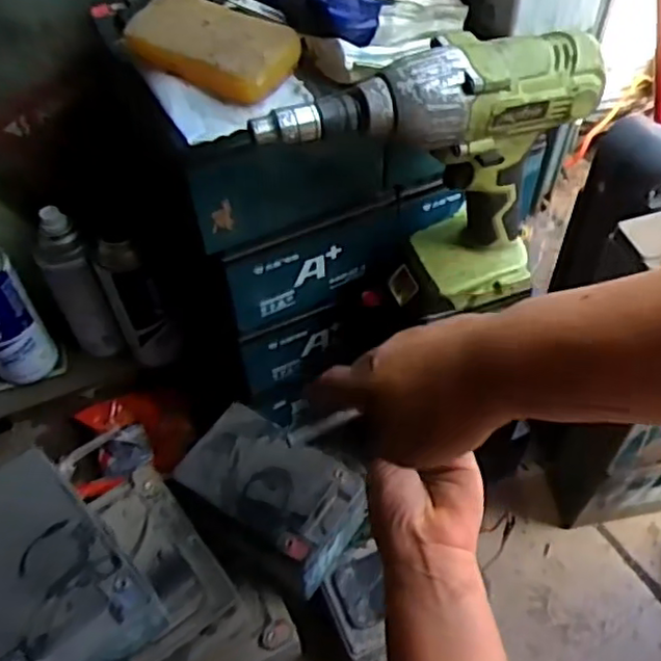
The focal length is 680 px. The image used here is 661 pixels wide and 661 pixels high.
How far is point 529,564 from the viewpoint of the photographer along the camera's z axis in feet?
2.42

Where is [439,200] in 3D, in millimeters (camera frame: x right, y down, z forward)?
(94, -112, 589)

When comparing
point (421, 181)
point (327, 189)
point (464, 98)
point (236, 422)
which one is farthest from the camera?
point (236, 422)

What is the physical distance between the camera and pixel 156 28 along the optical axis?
0.47 m

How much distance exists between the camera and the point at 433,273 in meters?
0.53

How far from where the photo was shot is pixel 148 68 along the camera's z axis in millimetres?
470

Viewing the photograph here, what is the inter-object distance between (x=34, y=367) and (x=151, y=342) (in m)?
0.12

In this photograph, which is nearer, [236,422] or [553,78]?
[553,78]

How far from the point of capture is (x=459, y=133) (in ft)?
1.33

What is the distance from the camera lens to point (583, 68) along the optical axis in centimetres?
41.6

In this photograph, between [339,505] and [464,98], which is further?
[339,505]

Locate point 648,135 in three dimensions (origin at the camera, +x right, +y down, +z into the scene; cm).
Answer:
(30.8, -18.9, 65.3)

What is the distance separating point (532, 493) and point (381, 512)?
0.42 meters

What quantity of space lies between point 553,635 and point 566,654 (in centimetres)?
2.1

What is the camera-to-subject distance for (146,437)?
2.560 feet

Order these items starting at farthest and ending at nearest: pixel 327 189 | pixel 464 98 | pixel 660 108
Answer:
1. pixel 660 108
2. pixel 327 189
3. pixel 464 98

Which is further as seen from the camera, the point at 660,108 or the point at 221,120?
the point at 660,108

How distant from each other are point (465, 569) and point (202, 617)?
247 mm

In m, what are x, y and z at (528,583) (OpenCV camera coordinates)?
(0.216, 0.276, 0.725)

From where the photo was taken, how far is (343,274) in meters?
0.59

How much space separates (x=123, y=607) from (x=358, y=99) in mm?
350

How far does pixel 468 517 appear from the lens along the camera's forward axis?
16.84 inches

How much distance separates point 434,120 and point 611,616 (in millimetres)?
582
